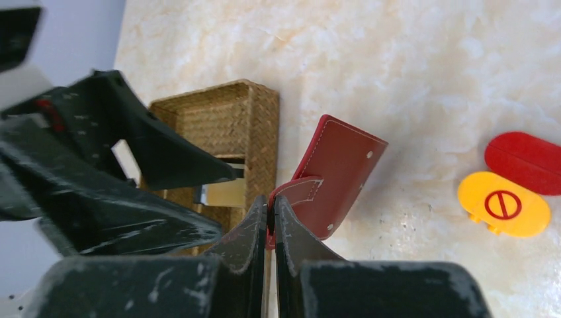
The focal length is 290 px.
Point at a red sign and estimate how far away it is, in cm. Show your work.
Pixel: (507, 214)
Opposite edges: (503, 190), (503, 219)
Size in pixels = 219 - 190 = 29 px
True size: about 2.3 cm
Distance = focal length * true size / size in pixels = 290 * 2.3 / 29 = 23.0 cm
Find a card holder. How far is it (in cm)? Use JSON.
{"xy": [345, 150], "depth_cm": 19.6}
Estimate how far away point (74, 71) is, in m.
0.73
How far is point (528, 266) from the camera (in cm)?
23.9
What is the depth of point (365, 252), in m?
0.32
